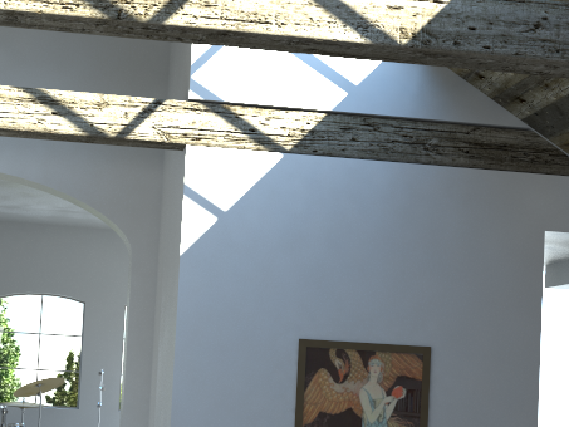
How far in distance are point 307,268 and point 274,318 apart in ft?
1.08

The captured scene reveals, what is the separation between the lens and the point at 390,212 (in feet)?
20.4

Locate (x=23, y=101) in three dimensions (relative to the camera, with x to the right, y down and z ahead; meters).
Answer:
(-1.39, -0.60, 5.90)

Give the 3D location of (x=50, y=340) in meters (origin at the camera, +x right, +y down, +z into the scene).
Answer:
(-2.58, 1.40, 12.08)

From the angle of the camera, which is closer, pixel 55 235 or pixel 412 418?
pixel 412 418

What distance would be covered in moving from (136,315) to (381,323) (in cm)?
178

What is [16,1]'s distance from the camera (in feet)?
13.0

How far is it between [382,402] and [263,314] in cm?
81

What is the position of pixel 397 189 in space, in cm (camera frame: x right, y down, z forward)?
(62, -13, 623)

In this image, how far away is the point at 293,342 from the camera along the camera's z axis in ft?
19.7

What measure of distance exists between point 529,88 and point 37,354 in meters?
7.51

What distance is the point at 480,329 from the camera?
245 inches

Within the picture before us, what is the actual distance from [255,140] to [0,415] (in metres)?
5.00

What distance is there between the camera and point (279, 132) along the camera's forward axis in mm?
6152

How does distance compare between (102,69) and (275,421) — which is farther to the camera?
(102,69)

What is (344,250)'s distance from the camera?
20.1ft

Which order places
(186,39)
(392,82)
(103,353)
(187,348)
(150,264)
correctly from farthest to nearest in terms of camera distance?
(103,353) → (150,264) → (392,82) → (187,348) → (186,39)

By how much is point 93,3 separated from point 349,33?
941mm

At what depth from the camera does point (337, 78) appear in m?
6.25

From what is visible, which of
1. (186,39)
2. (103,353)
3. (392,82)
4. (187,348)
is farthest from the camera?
(103,353)

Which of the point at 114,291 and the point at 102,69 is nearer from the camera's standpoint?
the point at 102,69

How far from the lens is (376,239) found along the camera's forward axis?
20.2 ft

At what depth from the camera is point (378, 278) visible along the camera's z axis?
6141mm
